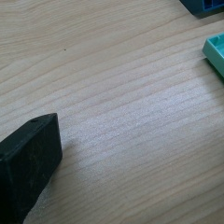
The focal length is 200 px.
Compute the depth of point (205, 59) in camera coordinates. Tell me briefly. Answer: Roughly 12.3 centimetres from the viewpoint.
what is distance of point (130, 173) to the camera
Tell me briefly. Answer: About 9.5 centimetres.
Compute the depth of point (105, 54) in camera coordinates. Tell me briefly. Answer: 13.0 centimetres from the camera.
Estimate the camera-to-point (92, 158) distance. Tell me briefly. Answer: It's about 9.9 centimetres away.
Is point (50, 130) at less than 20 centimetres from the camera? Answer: Yes.
